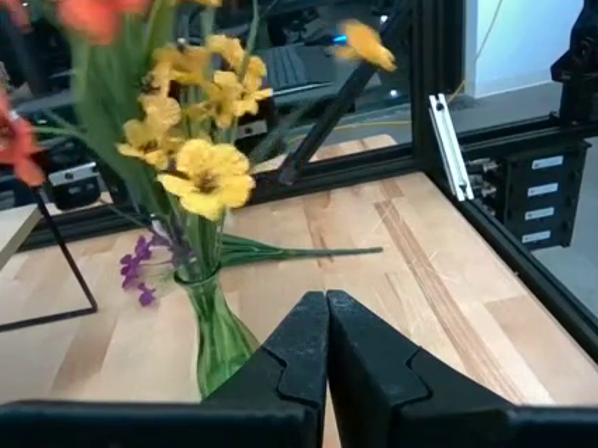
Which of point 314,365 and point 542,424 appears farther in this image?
point 314,365

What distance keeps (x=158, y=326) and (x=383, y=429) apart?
466mm

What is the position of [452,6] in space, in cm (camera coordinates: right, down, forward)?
(20.0, -28.6, 61.4)

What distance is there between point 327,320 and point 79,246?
68.6 centimetres

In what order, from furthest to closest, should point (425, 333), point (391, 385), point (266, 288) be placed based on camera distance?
1. point (266, 288)
2. point (425, 333)
3. point (391, 385)

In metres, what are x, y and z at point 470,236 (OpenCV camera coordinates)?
(0.203, 0.015, 0.553)

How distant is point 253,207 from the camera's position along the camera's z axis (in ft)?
2.318

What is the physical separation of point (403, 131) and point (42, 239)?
64.5cm

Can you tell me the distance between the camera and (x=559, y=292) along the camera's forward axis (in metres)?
0.445

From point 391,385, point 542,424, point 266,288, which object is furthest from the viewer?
point 266,288

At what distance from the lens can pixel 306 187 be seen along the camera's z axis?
715 millimetres

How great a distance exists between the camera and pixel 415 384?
6.4cm

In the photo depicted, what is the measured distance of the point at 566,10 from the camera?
3.284 meters

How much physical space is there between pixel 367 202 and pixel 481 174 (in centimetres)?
22.3

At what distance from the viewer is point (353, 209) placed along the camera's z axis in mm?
653

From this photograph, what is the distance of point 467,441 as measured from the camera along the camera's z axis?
0.132 ft

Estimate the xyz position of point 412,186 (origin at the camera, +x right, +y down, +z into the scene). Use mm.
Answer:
(167, -56, 689)

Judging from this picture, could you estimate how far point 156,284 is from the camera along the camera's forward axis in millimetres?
558

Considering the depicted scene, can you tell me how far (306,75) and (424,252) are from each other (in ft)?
2.056

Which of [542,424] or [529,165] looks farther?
[529,165]

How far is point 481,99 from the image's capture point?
3466 mm

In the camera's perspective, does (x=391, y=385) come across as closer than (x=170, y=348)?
Yes

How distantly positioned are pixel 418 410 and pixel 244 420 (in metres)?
0.029
